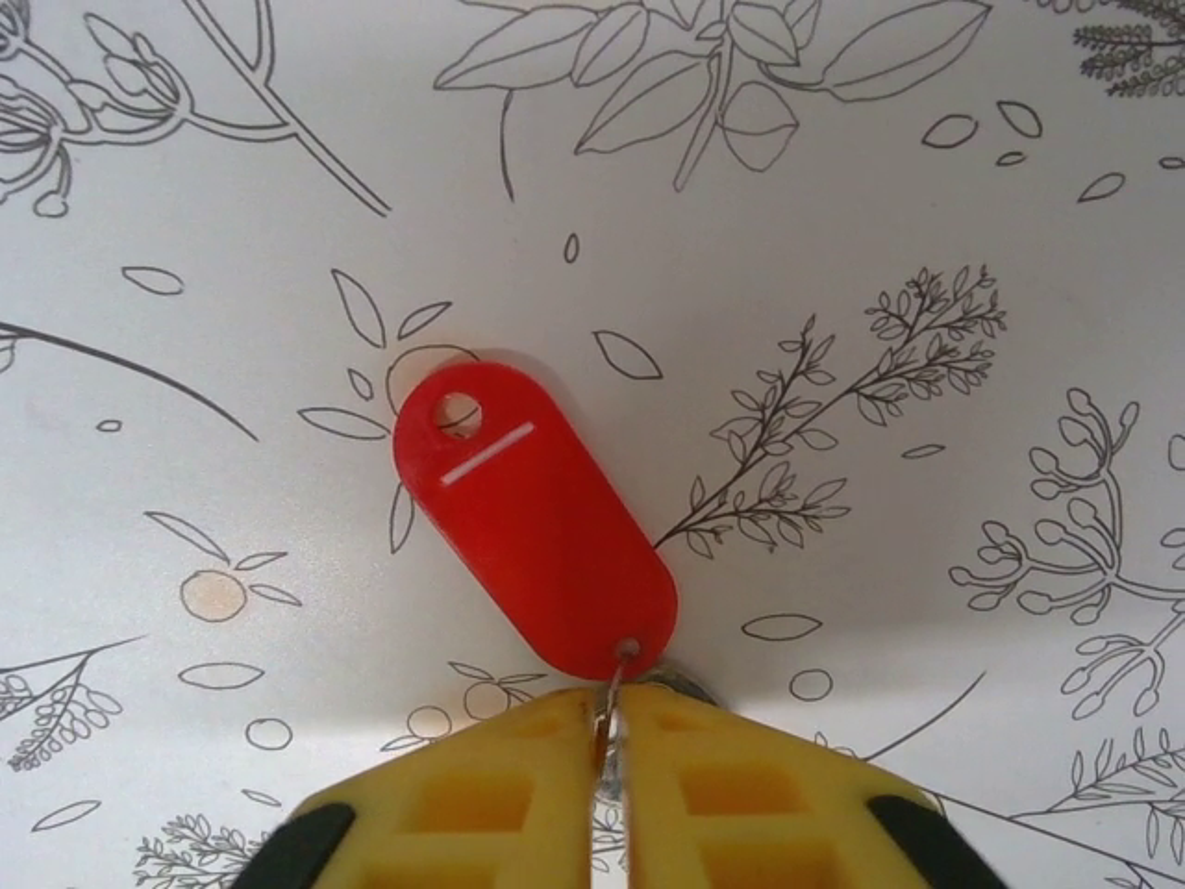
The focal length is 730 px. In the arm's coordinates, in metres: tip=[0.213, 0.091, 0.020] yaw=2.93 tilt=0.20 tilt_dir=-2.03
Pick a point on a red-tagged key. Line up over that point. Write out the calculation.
Red-tagged key: at (534, 526)
Spot straight below the gripper: (602, 680)
Gap right in the image: about -0.009 m
Gap up in the image: about 0.024 m
Image right, in the arm's axes = (cos(yaw), sin(yaw)) = (cos(2.93), sin(2.93)) = (-0.978, 0.210)
Image up, in the arm's axes = (-sin(yaw), cos(yaw)) = (-0.210, -0.978)
Move = gap right * image right + gap up * image up = -0.009 * (-0.978, 0.210) + 0.024 * (-0.210, -0.978) = (0.004, -0.025) m
Goal = tip + move = (0.213, 0.091) + (0.004, -0.025) = (0.217, 0.066) m
Length of the move = sqrt(0.004^2 + (-0.025)^2) = 0.025 m
Already lined up (within 0.02 m)? 0.025 >= 0.02, so no
